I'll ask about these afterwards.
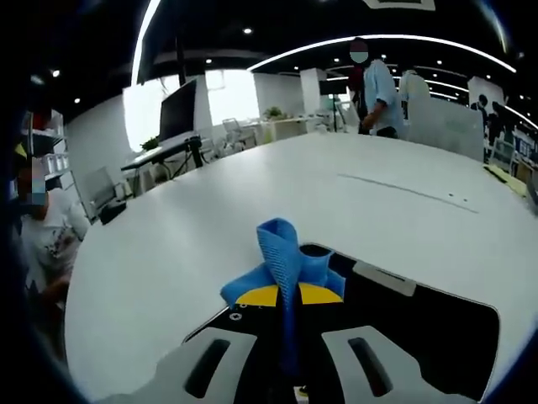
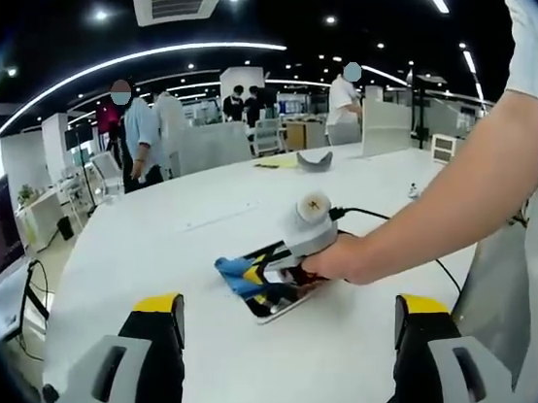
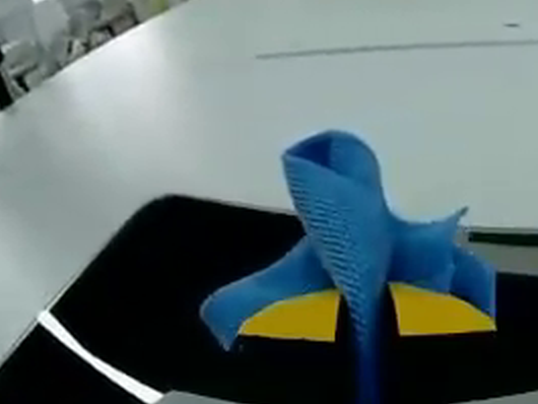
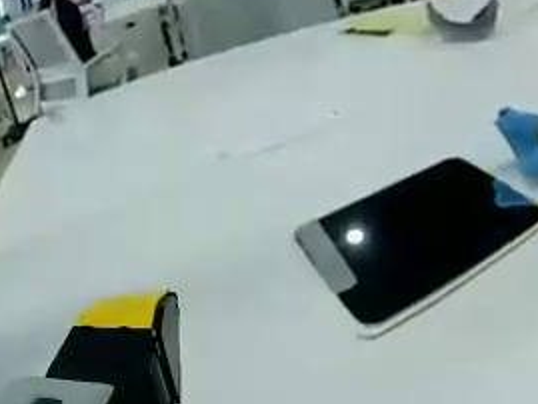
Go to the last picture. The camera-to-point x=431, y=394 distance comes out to 28.5 cm.
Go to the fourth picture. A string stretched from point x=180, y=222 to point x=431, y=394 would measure 36.6 cm.
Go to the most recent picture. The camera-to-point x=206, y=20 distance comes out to 115.4 cm.
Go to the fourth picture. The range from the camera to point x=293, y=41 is 108.6 cm.
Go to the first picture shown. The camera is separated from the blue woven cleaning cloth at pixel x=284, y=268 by 11.4 cm.
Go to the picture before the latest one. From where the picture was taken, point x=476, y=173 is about 17.6 cm away.
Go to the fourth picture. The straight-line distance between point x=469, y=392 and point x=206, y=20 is 114.8 cm.
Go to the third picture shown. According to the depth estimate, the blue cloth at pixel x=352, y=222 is 12.4 cm from the camera.
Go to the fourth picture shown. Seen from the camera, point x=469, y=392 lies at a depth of 27.3 cm.
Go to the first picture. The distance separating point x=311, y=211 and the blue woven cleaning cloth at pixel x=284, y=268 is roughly 13.4 cm.
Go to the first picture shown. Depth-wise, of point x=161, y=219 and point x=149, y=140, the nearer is point x=161, y=219.
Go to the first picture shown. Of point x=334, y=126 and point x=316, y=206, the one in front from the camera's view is point x=316, y=206.
